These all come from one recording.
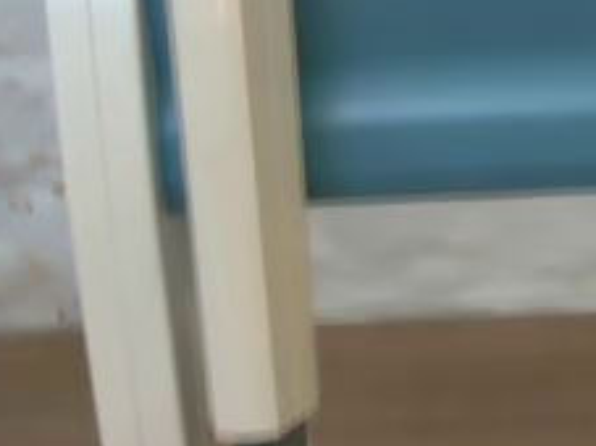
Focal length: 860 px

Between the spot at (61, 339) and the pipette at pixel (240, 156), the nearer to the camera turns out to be the pipette at pixel (240, 156).
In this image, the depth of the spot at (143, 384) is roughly 22 cm.
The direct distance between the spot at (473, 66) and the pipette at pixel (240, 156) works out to 6 cm.
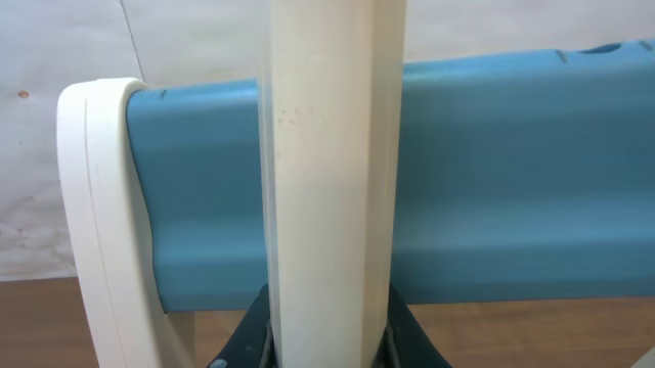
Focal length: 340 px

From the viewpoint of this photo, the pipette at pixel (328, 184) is 6 cm away.
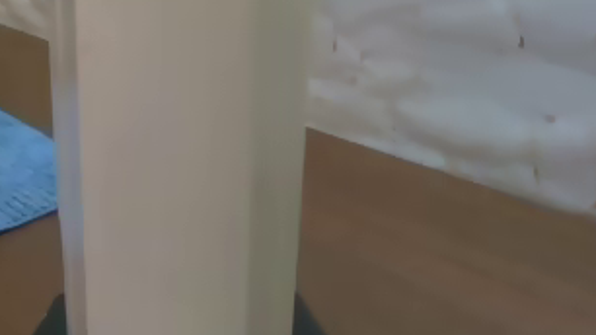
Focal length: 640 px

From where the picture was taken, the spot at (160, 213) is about 6 cm away.
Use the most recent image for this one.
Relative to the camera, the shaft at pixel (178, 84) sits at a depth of 6 cm.
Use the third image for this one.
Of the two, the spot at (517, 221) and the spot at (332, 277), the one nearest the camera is the spot at (332, 277).
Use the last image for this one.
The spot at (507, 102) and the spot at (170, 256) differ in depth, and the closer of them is the spot at (170, 256).
